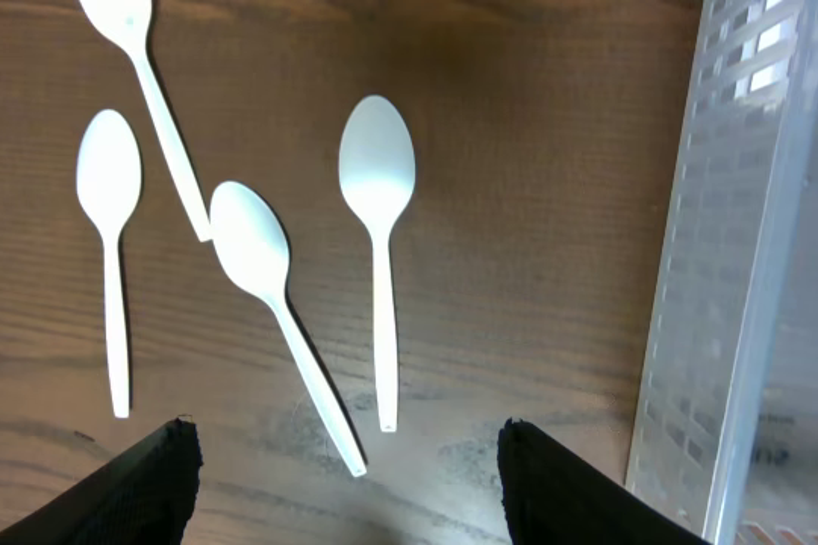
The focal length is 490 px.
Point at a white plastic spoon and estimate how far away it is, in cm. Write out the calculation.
Position in the image: (108, 158)
Endpoints: (109, 111), (109, 382)
Size in pixels = 382 - 111 = 271 px
True size: about 14.9 cm
Distance from the camera = focal length * true size / size in pixels = 490 * 14.9 / 271 = 26.9 cm
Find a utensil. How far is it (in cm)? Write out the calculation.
Position in the image: (377, 167)
Endpoints: (377, 96), (377, 386)
Size in pixels = 386 - 96 = 290 px
True size: about 14.7 cm
Distance from the camera = focal length * true size / size in pixels = 490 * 14.7 / 290 = 24.8 cm
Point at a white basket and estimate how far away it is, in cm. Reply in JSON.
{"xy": [727, 471], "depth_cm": 15.4}
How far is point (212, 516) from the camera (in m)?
0.28
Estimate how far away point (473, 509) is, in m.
0.26
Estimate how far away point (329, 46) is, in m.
0.24
